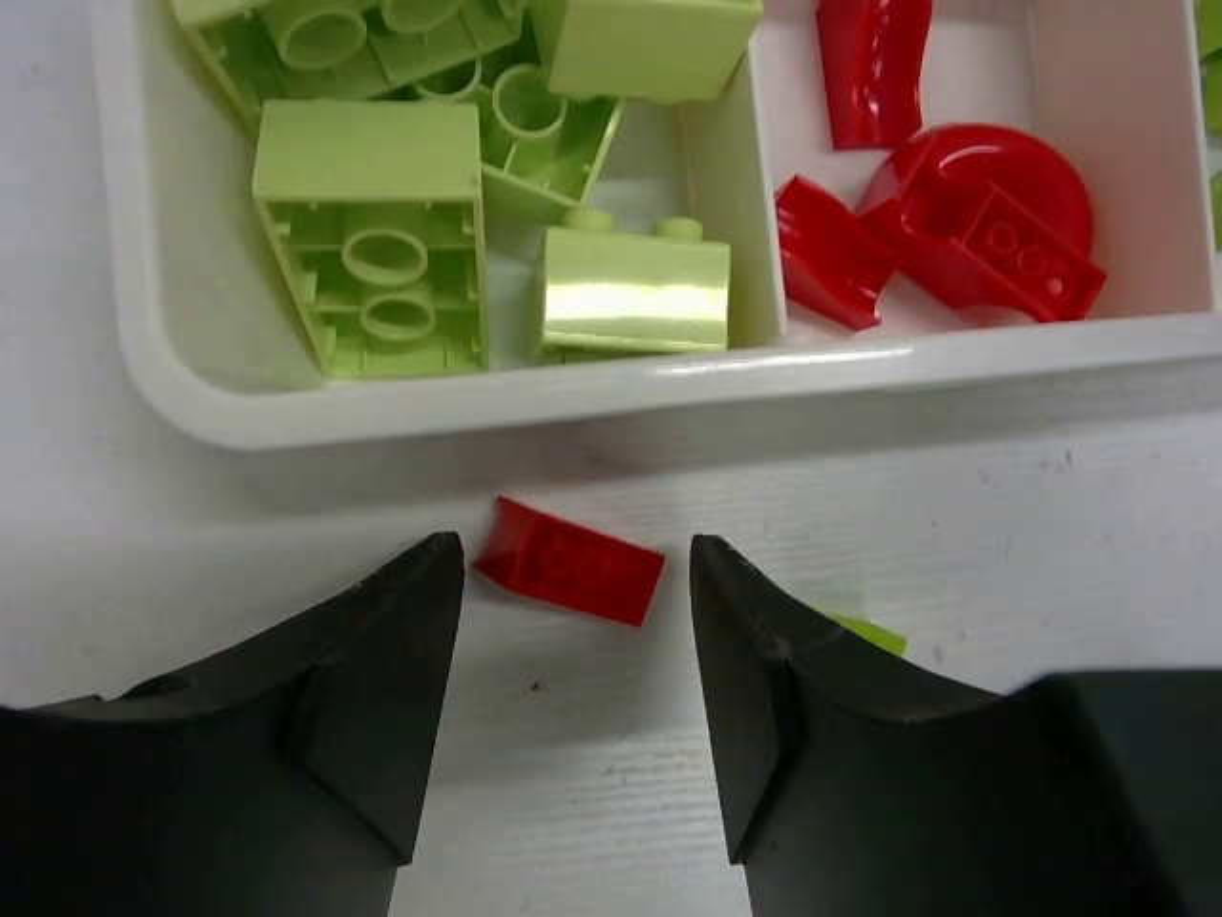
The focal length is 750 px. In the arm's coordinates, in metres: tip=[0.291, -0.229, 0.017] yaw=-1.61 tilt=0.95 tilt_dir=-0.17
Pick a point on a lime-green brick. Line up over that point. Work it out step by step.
Lime-green brick: pixel (663, 52)
Spot straight below the gripper: (586, 550)
Error right in the image ~ 0.008 m
Error up in the image ~ 0.080 m
Image right, in the arm's axes = (cos(yaw), sin(yaw)) = (cos(-1.61), sin(-1.61)) = (-0.039, -0.999)
Image up, in the arm's axes = (-sin(yaw), cos(yaw)) = (0.999, -0.039)
Move = error right * image right + error up * image up = 0.008 * (-0.039, -0.999) + 0.080 * (0.999, -0.039) = (0.080, -0.011) m
Target = tip + move = (0.291, -0.229) + (0.080, -0.011) = (0.371, -0.240) m
Length of the move = sqrt(0.080**2 + (-0.011)**2) = 0.081 m
Already lined up (within 0.02 m)? 0.081 >= 0.02, so no
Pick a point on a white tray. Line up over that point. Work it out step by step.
White tray: pixel (218, 362)
Spot straight below the gripper: (586, 550)
Error right in the image ~ -0.055 m
Error up in the image ~ 0.028 m
Image right, in the arm's axes = (cos(yaw), sin(yaw)) = (cos(-1.61), sin(-1.61)) = (-0.039, -0.999)
Image up, in the arm's axes = (-sin(yaw), cos(yaw)) = (0.999, -0.039)
Move = error right * image right + error up * image up = -0.055 * (-0.039, -0.999) + 0.028 * (0.999, -0.039) = (0.030, 0.054) m
Target = tip + move = (0.291, -0.229) + (0.030, 0.054) = (0.321, -0.175) m
Length of the move = sqrt(0.030**2 + 0.054**2) = 0.062 m
Already lined up (within 0.02 m)? 0.062 >= 0.02, so no
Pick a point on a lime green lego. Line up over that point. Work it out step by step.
Lime green lego: pixel (367, 186)
Spot straight below the gripper: (586, 550)
Error right in the image ~ -0.037 m
Error up in the image ~ 0.055 m
Image right, in the arm's axes = (cos(yaw), sin(yaw)) = (cos(-1.61), sin(-1.61)) = (-0.039, -0.999)
Image up, in the arm's axes = (-sin(yaw), cos(yaw)) = (0.999, -0.039)
Move = error right * image right + error up * image up = -0.037 * (-0.039, -0.999) + 0.055 * (0.999, -0.039) = (0.056, 0.035) m
Target = tip + move = (0.291, -0.229) + (0.056, 0.035) = (0.347, -0.194) m
Length of the move = sqrt(0.056**2 + 0.035**2) = 0.066 m
Already lined up (within 0.02 m)? 0.066 >= 0.02, so no
